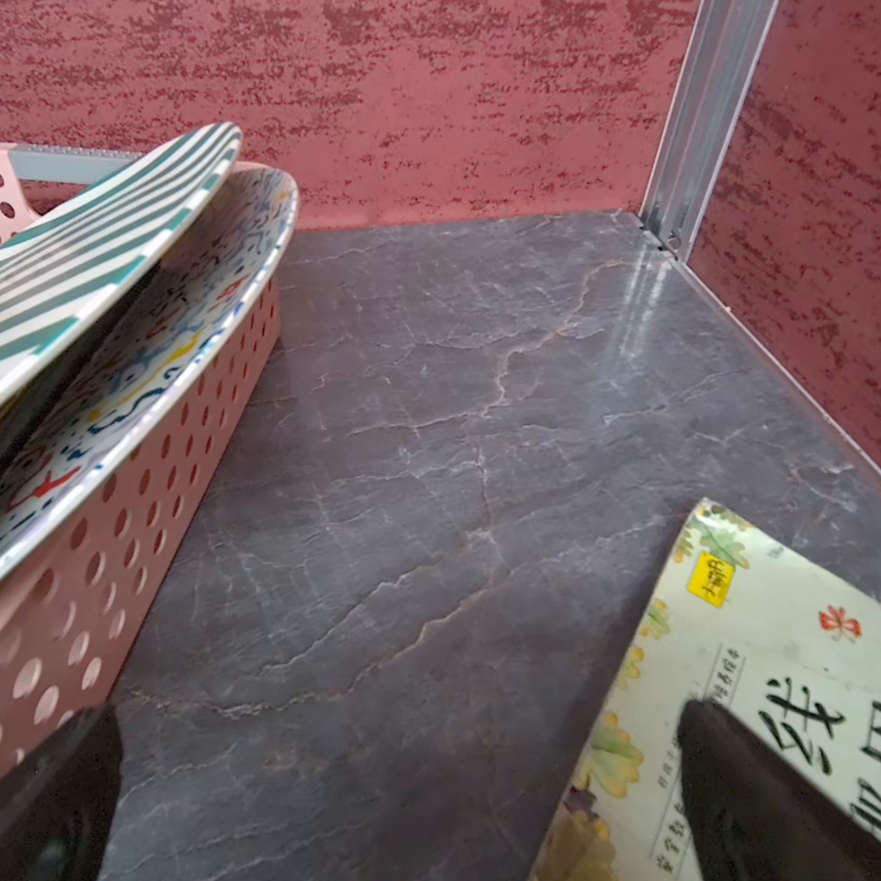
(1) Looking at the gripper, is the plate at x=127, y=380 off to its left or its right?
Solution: left
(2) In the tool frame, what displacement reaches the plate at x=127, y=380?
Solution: left by 6.5 centimetres, up by 2.9 centimetres, forward by 6.8 centimetres
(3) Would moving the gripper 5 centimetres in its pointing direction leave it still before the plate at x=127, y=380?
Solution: yes
